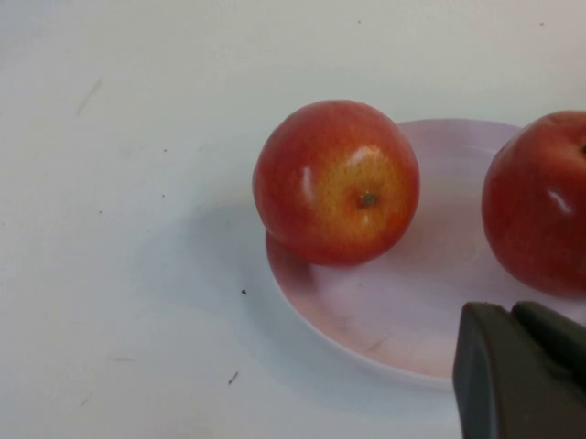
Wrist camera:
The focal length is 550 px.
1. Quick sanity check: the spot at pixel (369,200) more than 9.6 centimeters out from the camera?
Yes.
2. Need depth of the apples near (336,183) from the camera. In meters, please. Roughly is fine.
Around 0.22 meters.
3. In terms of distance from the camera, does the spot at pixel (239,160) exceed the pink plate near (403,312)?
Yes.
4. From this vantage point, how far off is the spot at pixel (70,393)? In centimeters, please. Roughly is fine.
Around 26 centimeters.
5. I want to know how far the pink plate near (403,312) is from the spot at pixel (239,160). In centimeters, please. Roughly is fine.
Around 17 centimeters.
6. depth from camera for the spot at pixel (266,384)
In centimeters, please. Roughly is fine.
Around 25 centimeters.
